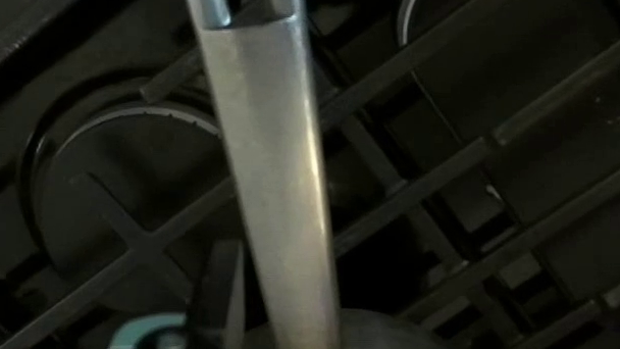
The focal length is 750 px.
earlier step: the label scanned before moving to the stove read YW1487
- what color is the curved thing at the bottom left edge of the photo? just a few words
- teal or light green
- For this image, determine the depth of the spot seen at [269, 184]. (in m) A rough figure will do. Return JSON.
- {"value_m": 0.21}
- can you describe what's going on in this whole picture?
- it's a dim, slightly blurry close-up looking down at a dark stovetop with metal grates over it. a long silvery metal piece runs from the top to the bottom near the middle. there's a bit of something teal at the bottom left.
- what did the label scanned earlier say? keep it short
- it read YW1487
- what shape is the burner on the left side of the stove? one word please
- round
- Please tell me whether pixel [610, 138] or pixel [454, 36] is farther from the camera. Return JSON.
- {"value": "pixel [610, 138]"}
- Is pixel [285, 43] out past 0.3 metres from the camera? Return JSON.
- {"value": false}
